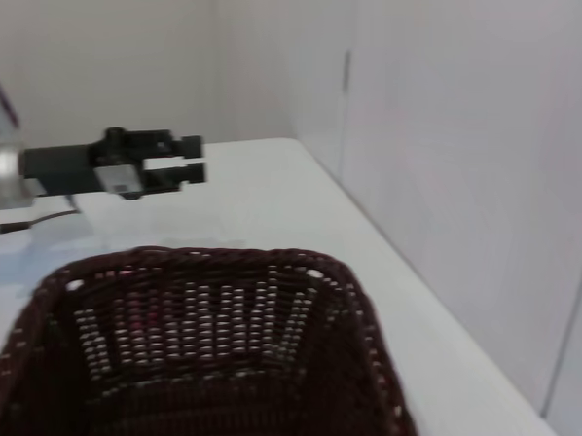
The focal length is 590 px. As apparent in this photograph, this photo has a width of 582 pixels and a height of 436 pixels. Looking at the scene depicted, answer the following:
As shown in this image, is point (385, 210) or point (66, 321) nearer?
point (66, 321)

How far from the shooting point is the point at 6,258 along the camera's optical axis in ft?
2.257

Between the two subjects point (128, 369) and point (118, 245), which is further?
point (118, 245)

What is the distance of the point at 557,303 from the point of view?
44.5 cm

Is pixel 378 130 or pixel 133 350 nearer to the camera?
pixel 133 350

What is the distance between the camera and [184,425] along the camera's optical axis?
46.1 cm

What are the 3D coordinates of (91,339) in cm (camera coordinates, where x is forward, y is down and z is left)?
(46.9, 9.6, 15.7)

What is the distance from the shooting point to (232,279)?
1.594 feet

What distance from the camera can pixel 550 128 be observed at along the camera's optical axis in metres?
0.426

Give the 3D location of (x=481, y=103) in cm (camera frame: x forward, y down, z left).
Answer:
(50.0, -9.7, -16.1)

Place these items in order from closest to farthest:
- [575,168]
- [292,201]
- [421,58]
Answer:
1. [575,168]
2. [421,58]
3. [292,201]

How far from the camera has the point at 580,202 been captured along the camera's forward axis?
40.7cm

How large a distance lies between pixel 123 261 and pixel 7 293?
0.234m

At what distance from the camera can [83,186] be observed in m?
0.603

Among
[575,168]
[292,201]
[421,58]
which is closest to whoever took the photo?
[575,168]

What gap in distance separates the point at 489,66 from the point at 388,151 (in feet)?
0.677

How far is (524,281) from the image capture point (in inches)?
18.91

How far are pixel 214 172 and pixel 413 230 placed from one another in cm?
36.8

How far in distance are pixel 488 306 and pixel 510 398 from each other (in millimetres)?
80

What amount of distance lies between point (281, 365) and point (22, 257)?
36.3 centimetres

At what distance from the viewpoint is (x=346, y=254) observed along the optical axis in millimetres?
699

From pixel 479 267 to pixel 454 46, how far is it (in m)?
0.200

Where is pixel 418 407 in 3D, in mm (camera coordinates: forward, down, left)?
(486, 156, -104)
